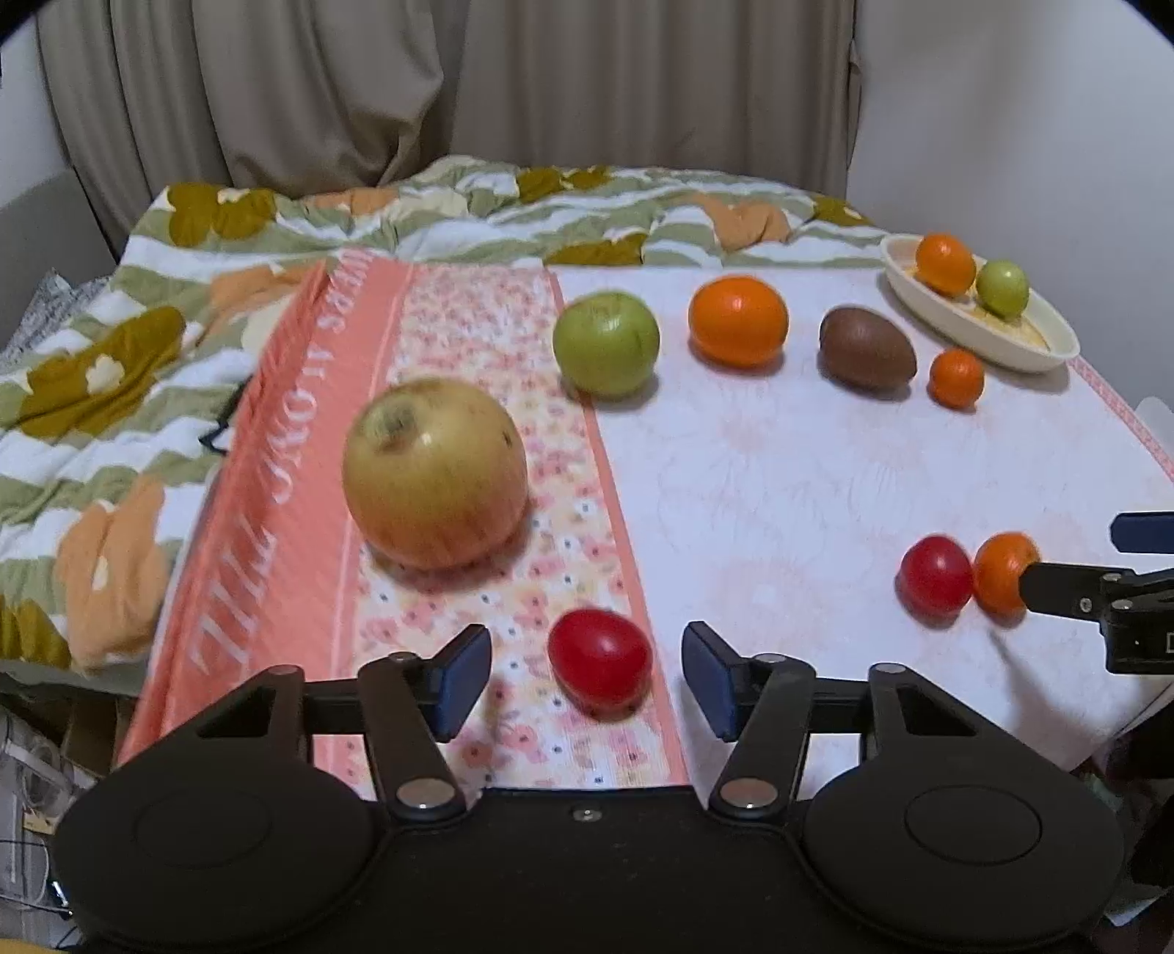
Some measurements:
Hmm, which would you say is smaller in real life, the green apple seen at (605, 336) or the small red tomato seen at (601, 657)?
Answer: The small red tomato.
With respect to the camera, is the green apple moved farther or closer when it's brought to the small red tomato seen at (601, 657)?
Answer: Closer.
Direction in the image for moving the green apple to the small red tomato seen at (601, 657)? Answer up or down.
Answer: Down.
